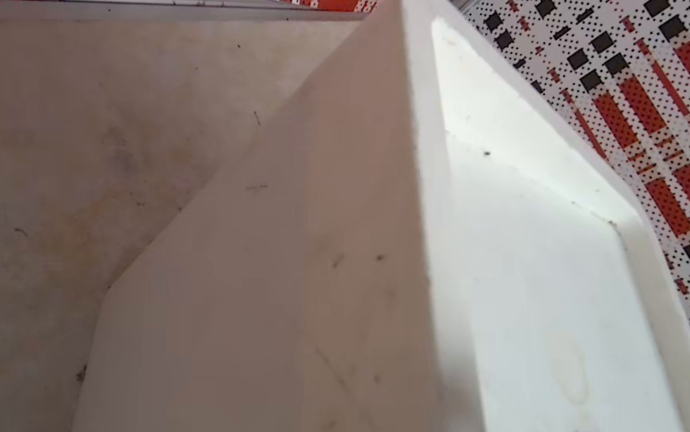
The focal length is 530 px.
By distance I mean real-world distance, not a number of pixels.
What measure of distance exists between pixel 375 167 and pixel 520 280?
8.2 centimetres

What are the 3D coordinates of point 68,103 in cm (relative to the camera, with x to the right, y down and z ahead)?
(-20.6, -7.9, 37.5)

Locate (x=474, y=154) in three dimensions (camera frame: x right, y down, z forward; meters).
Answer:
(0.047, -0.022, 0.202)

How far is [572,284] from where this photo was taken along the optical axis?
0.221 metres

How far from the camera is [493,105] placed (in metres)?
0.189

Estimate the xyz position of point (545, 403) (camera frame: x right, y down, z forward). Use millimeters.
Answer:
(60, 53, 175)

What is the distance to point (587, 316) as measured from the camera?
0.220 metres

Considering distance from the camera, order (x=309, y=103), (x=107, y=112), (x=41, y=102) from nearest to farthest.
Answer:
(x=309, y=103) → (x=41, y=102) → (x=107, y=112)

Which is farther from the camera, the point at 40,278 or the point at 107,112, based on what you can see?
the point at 107,112

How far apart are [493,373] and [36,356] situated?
268mm

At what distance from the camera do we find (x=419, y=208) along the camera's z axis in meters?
0.119

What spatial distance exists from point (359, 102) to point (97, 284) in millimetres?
263

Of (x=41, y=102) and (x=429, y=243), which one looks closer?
(x=429, y=243)

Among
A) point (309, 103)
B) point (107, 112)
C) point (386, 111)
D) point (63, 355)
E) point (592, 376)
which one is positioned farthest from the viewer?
point (107, 112)

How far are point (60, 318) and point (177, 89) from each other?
0.673 ft

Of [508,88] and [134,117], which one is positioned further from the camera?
[134,117]

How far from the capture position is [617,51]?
684 mm

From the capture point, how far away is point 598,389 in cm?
20.4

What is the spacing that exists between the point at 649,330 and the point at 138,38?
1.345 feet

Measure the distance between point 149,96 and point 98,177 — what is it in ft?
0.283

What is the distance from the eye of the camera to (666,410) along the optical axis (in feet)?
0.781

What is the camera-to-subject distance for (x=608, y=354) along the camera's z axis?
220mm

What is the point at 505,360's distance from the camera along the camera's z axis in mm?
167
